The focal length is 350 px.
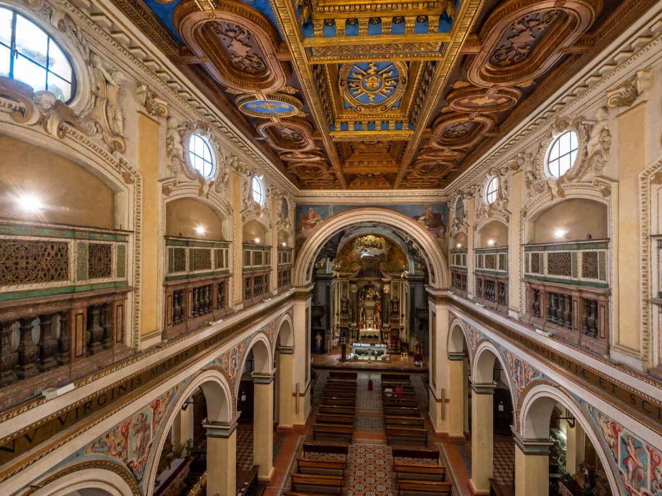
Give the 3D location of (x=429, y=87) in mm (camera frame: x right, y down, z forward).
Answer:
(1743, -2837, 6241)

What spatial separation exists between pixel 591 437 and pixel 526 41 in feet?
19.4

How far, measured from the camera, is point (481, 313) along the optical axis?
989 centimetres

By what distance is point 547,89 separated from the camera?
584cm

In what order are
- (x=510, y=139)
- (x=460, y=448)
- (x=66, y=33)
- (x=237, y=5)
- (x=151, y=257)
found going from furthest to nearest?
1. (x=460, y=448)
2. (x=510, y=139)
3. (x=151, y=257)
4. (x=237, y=5)
5. (x=66, y=33)

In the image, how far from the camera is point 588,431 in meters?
5.29

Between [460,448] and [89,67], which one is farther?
[460,448]

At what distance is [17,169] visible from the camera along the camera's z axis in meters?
3.31

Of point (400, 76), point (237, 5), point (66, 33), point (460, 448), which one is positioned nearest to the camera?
point (66, 33)

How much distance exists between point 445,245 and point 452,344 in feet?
13.1

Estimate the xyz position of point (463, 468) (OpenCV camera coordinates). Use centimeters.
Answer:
(456, 761, 1209)

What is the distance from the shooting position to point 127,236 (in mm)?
4770

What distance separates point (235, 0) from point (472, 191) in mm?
9146

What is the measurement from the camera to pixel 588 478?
1091cm

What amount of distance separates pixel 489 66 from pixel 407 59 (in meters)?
1.44

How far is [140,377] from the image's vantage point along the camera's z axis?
193 inches

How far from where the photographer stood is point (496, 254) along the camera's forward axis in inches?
358

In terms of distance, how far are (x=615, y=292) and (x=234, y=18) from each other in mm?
6165

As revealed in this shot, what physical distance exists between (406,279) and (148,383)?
23296 millimetres

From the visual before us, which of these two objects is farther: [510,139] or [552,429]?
[552,429]

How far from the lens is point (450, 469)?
12.0 metres

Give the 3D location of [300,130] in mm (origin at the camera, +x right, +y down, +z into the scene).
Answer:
(-711, -2783, 8387)

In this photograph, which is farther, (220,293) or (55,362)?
(220,293)
